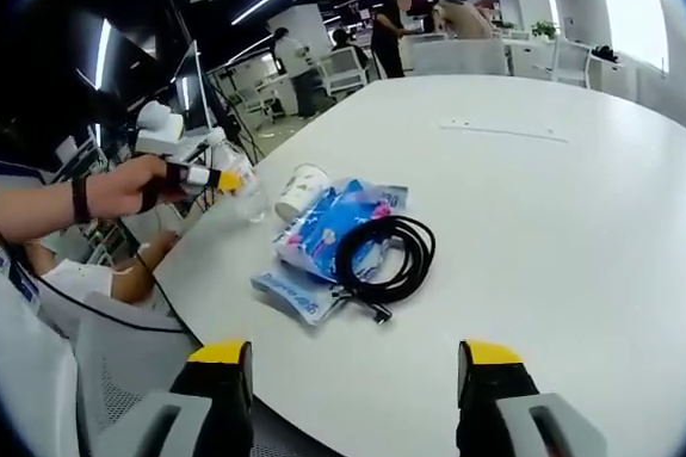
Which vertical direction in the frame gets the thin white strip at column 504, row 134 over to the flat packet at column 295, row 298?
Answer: Down.
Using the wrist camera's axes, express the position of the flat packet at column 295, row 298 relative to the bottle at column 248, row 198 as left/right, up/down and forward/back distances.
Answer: 4.2 inches to the right / 5.0 inches down / 5.1 inches back.
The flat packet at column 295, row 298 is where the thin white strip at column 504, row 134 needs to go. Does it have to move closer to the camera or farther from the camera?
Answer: Closer.
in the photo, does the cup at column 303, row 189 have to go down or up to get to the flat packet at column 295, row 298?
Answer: Down.
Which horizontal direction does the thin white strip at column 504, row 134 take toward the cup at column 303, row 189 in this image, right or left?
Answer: Left.
